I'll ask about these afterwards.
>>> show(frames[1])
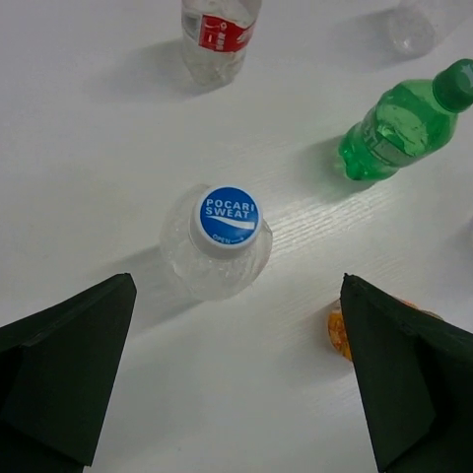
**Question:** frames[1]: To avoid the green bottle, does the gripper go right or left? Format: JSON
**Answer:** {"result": "left"}

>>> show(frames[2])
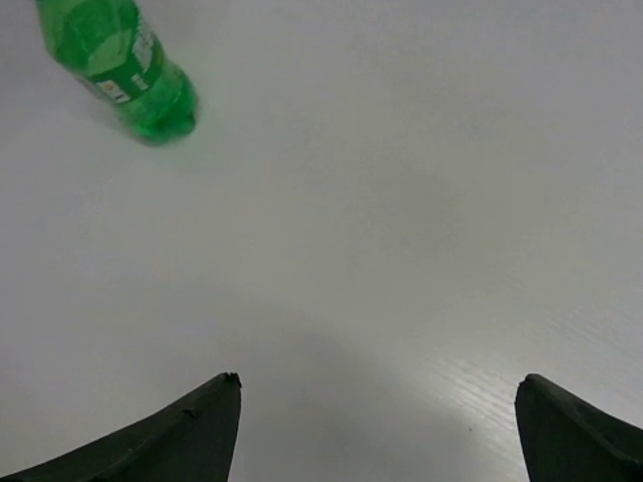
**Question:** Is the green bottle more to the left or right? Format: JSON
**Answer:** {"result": "left"}

